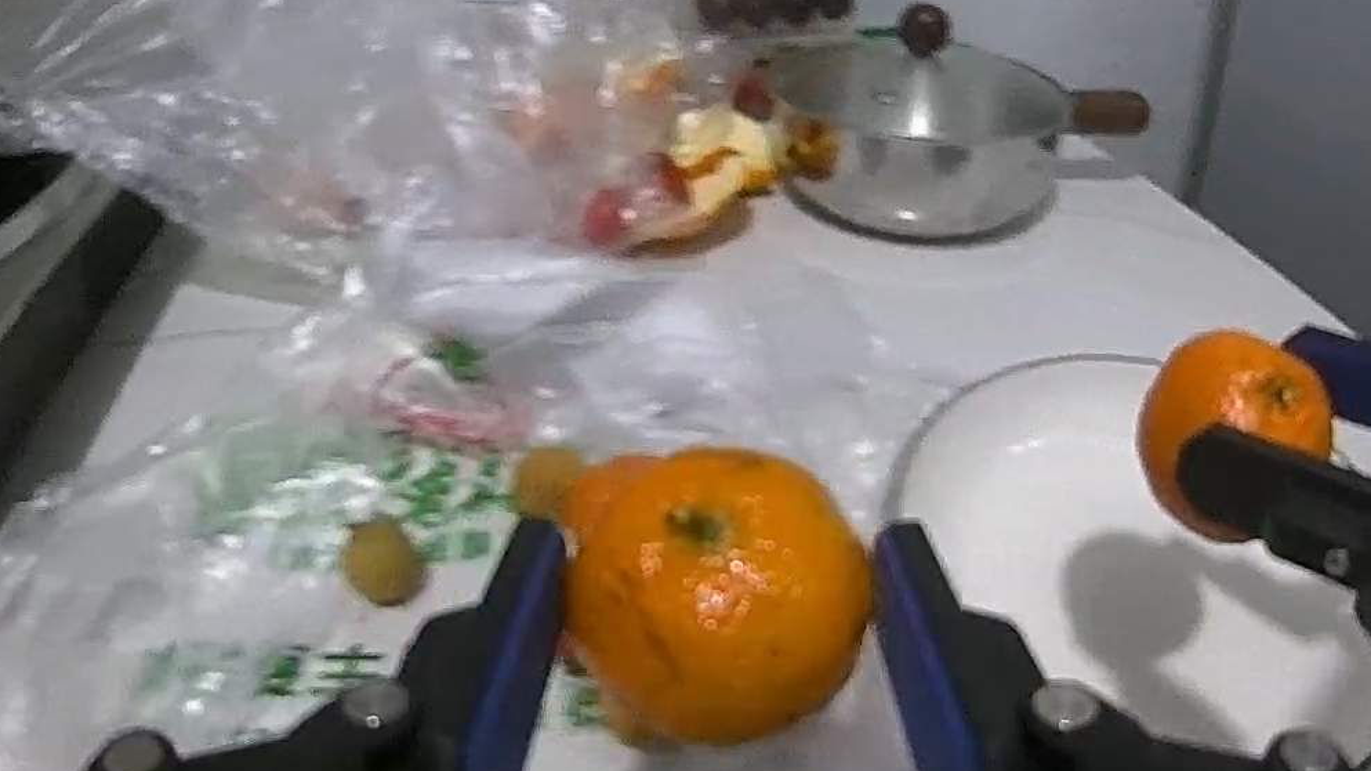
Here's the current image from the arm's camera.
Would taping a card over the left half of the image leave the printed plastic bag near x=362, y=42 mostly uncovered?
no
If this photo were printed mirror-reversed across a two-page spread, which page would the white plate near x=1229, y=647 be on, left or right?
left
